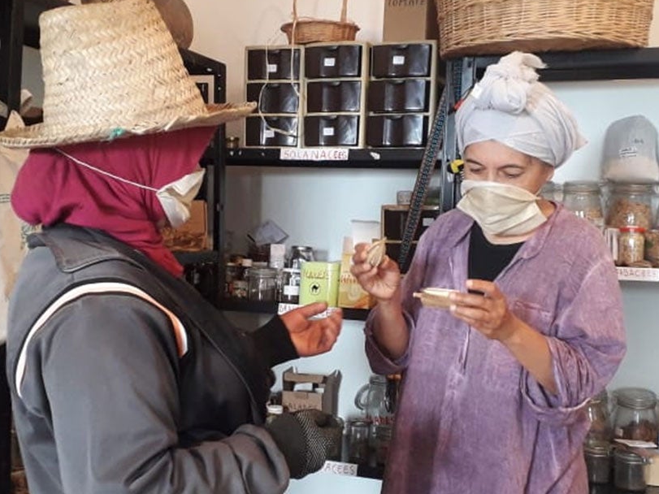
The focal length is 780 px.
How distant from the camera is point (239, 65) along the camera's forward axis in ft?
8.85

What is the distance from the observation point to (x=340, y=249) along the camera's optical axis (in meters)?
2.59

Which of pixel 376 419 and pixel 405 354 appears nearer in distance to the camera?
pixel 405 354

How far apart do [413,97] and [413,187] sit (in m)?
0.41

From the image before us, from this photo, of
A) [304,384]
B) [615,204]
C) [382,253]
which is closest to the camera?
[382,253]

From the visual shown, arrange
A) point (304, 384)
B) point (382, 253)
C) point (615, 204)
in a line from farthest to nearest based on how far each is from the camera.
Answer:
1. point (304, 384)
2. point (615, 204)
3. point (382, 253)

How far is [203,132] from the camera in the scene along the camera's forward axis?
123cm

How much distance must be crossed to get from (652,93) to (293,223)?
3.85 ft

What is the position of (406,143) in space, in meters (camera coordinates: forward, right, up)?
(2.15, 0.21, 0.28)

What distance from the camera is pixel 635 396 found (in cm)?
215

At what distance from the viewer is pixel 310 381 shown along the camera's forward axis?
2.48 metres

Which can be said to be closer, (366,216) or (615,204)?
(615,204)

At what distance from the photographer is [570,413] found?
144 cm

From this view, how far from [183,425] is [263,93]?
1385 mm

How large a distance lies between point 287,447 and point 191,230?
129cm

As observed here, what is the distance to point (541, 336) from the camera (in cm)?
139

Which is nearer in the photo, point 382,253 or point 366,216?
point 382,253

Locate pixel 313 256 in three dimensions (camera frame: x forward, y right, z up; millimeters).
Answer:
(2531, -53, -30)

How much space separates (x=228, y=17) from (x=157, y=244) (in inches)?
68.5

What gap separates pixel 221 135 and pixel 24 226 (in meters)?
0.90

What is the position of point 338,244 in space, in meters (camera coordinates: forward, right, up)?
(2.60, 0.03, 0.01)

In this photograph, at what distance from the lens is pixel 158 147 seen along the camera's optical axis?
45.6 inches

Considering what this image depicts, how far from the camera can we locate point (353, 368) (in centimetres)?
260
